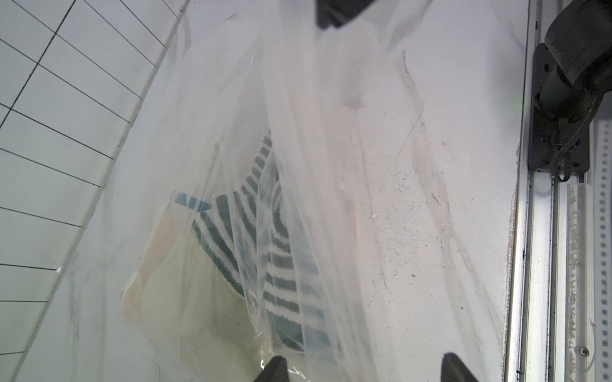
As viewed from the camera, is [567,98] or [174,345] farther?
[174,345]

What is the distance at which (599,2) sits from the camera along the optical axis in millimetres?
232

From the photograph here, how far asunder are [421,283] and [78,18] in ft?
2.263

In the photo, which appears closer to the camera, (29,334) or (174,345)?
(174,345)

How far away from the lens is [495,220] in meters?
0.326

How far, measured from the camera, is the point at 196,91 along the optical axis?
57.2 cm

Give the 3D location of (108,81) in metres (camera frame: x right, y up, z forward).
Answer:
(-0.363, 0.190, 0.602)

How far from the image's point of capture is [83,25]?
56.4cm

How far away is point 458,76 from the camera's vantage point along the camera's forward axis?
41.0 centimetres

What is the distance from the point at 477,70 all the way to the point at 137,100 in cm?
65.4

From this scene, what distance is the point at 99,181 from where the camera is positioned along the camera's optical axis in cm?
60.3

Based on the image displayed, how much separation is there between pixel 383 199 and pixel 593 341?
288mm

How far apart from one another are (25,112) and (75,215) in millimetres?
167

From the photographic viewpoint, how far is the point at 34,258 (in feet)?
1.769

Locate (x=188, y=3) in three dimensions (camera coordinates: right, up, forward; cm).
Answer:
(-25.9, 39.8, 70.8)

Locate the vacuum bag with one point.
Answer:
[328, 175]

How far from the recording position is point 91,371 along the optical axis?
1.447 feet

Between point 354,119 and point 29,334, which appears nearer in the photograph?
point 354,119
